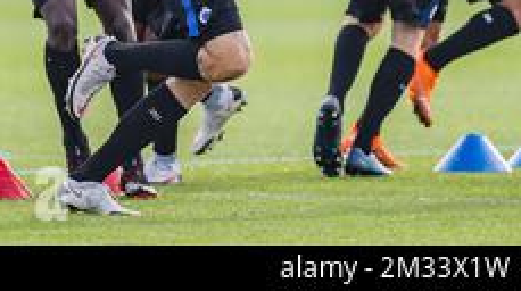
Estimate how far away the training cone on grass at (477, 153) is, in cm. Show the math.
Edges: (435, 169), (510, 169)
Physical span ≈ 34.0 cm
Span in pixels = 510 − 435 = 75 px
Focal length ≈ 2470 px
Distance from the camera = focal length × physical span ÷ span in pixels = 2470 × 34.0 ÷ 75 = 1119.7 cm
